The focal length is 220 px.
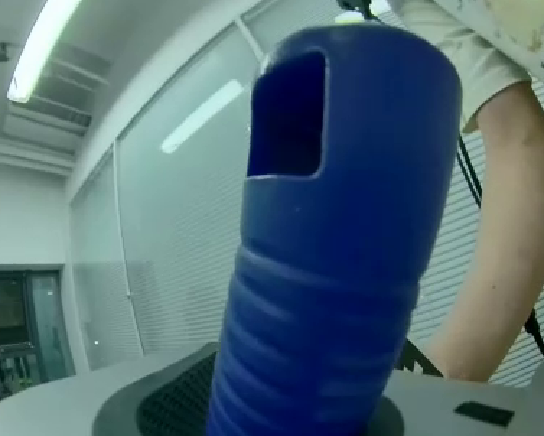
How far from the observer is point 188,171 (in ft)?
3.58

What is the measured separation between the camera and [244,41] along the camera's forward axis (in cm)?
105.1

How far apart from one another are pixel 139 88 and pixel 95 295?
1.86 meters

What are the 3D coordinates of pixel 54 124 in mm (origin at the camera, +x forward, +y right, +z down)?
(1738, -2499, -1193)

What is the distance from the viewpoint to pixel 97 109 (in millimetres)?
1949

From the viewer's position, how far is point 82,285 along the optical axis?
1637 millimetres

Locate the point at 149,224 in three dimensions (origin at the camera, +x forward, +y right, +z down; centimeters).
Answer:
(119.0, -73.9, 3.0)

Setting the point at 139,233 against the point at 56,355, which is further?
the point at 56,355

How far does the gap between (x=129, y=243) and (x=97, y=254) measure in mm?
606

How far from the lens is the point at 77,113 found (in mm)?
1870

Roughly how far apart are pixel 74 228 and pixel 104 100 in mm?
1515

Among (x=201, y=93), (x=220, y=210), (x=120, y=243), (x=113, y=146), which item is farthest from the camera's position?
(x=113, y=146)

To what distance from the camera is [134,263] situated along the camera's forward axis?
1.22m

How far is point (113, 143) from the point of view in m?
1.57

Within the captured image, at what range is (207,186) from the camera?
101.6 centimetres

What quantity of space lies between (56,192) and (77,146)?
67.2 centimetres

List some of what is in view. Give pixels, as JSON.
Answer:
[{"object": "ribbed blue grip", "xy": [335, 272]}]

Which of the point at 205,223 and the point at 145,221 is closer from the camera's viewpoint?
the point at 205,223
